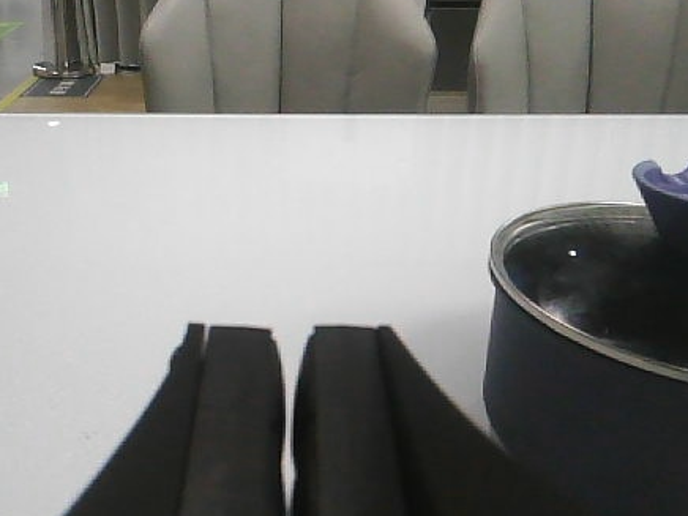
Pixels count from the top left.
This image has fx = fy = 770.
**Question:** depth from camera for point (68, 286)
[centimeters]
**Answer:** 51.0

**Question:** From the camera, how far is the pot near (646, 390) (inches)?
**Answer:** 12.3

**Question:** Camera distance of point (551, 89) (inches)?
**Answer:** 52.8

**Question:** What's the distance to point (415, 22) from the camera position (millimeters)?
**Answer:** 1244

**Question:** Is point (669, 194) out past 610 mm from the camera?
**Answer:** No.

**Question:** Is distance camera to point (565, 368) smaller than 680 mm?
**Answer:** Yes.

